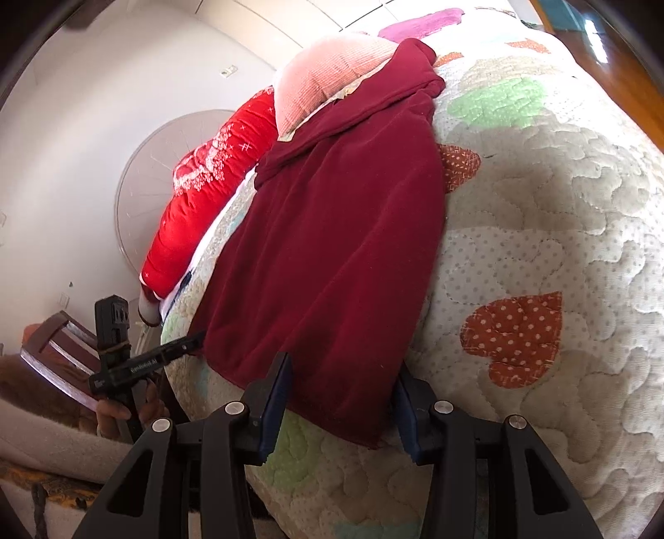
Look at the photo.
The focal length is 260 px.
<question>From where the camera stands, is the spot at pixel <184, 340> or the spot at pixel <328, 485> closer?</question>
<answer>The spot at pixel <328, 485>.</answer>
<question>Determine whether the spot at pixel <340, 510> or the spot at pixel <246, 294> is closer to the camera.</question>
<answer>The spot at pixel <340, 510>.</answer>
<question>Does the spot at pixel <348, 377> lie beyond 10 inches of the camera?</question>
<answer>Nope.</answer>
